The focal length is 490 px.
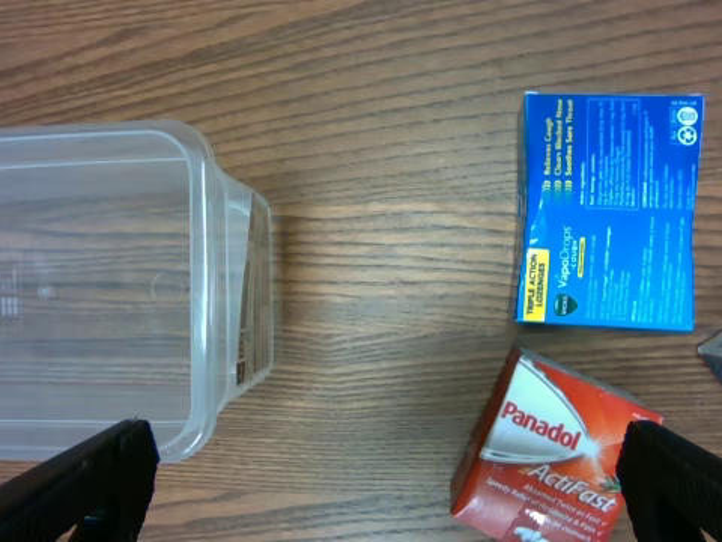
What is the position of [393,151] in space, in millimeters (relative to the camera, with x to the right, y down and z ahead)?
(19, -68, 275)

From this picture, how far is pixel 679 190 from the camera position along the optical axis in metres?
0.219

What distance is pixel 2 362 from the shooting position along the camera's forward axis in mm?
320

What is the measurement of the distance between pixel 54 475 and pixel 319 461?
222 millimetres

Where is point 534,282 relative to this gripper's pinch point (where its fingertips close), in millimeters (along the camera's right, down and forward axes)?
(79, -29, 135)

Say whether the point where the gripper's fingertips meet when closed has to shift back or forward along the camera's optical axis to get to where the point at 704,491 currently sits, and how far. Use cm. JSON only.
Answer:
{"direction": "back", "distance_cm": 2.8}

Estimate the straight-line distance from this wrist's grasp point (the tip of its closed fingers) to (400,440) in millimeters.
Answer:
186

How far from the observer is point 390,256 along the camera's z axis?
0.274m

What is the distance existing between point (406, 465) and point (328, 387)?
61 millimetres

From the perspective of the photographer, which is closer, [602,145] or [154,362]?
[602,145]

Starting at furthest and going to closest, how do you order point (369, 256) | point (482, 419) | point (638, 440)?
point (369, 256), point (482, 419), point (638, 440)

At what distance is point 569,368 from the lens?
0.255 m

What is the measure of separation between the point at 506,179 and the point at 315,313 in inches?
5.13

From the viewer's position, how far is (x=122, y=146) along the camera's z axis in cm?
21.1

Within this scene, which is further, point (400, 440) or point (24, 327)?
point (24, 327)

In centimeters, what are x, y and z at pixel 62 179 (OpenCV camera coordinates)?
(-18.8, -5.8, 31.3)

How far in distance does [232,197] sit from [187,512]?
193 millimetres

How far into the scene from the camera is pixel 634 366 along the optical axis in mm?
248

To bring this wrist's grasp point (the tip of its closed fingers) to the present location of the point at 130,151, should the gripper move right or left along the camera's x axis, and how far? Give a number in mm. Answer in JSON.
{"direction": "left", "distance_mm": 105}

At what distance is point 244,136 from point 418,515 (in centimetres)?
23.9

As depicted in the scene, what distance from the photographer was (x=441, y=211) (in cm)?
27.0

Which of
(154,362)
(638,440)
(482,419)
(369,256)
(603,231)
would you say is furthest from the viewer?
(154,362)

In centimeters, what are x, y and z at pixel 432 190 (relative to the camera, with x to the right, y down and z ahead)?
(4.0, -4.5, 27.1)

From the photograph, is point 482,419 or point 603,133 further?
point 482,419

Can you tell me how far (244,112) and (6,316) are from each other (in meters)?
0.203

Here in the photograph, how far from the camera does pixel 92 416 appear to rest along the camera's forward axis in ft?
1.006

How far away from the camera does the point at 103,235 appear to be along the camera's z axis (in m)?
0.308
